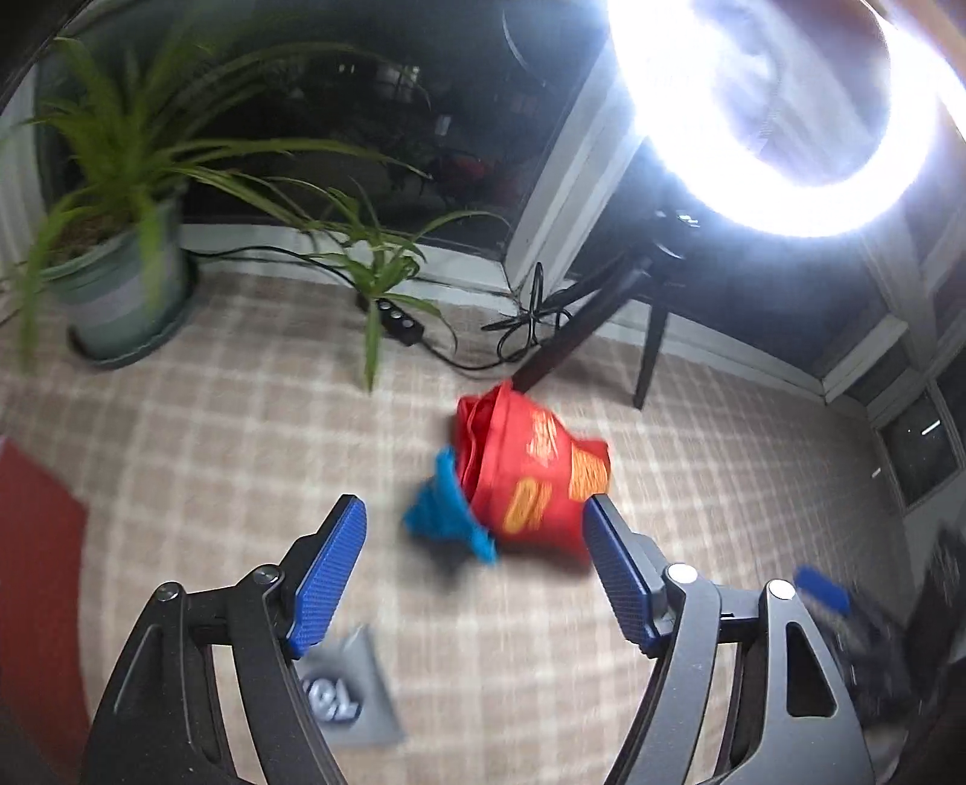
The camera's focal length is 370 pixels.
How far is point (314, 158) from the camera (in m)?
0.23
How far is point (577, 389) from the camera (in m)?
0.34
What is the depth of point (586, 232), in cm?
30.5
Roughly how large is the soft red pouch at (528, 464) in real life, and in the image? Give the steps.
Real size ~ 9.2 cm
Edge pixels: (510, 543), (543, 406)
Size in the image = sqrt((543 - 510)**2 + (543 - 406)**2) = 141 px
